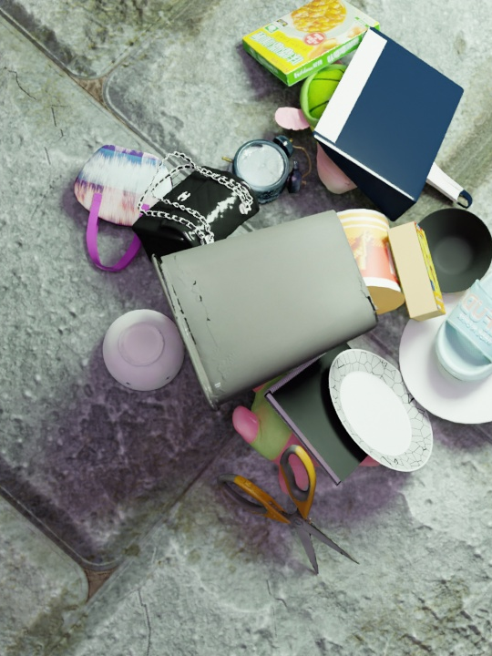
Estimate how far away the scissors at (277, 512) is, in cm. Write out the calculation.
Edge pixels: (300, 446), (351, 561)
Physical size across the line of sight: about 16.6 cm
Size in the image = sqrt((351 - 300)^2 + (561 - 446)^2) = 126 px
Focal length: about 840 px
Distance from the camera = focal length * physical size / size in the image = 840 * 16.6 / 126 = 110.7 cm
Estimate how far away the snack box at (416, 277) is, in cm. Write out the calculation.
Edge pixels: (402, 224), (428, 319)
Physical size across the line of sight: about 13.9 cm
Size in the image = sqrt((428 - 402)^2 + (319 - 224)^2) = 98 px
Distance from the camera = focal length * physical size / size in the image = 840 * 13.9 / 98 = 119.1 cm
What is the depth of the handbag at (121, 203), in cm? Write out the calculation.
Edge pixels: (164, 158), (98, 268)
Physical size across the line of sight: about 18.2 cm
Size in the image = sqrt((164 - 98)^2 + (268 - 158)^2) = 128 px
Distance from the camera = focal length * physical size / size in the image = 840 * 18.2 / 128 = 119.4 cm
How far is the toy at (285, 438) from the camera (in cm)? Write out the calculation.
Edge pixels: (259, 386), (375, 467)
Physical size across the line of sight: about 19.6 cm
Size in the image = sqrt((375 - 259)^2 + (467 - 386)^2) = 141 px
Distance from the camera = focal length * physical size / size in the image = 840 * 19.6 / 141 = 116.8 cm
